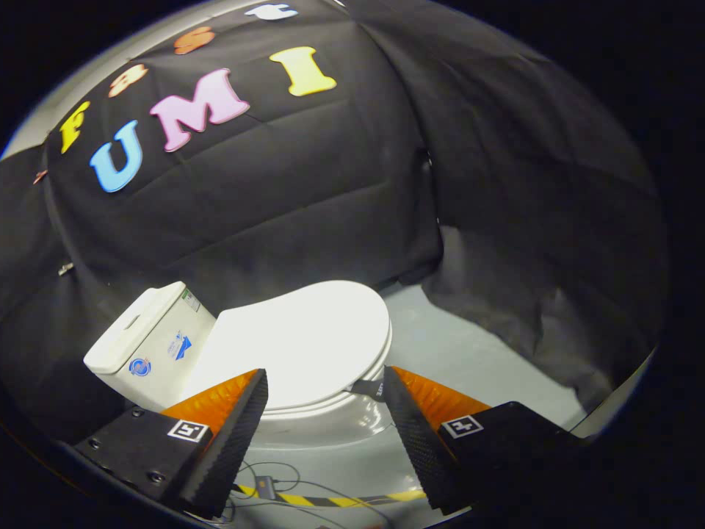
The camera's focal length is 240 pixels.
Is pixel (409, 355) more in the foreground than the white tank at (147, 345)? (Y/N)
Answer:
N
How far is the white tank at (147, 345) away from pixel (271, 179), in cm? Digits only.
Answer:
76.1
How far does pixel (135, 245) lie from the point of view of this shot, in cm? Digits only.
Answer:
76.4
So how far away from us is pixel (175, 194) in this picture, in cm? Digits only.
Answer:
72.7
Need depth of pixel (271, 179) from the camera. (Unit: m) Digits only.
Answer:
0.811
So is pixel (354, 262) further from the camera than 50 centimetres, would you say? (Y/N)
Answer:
Y
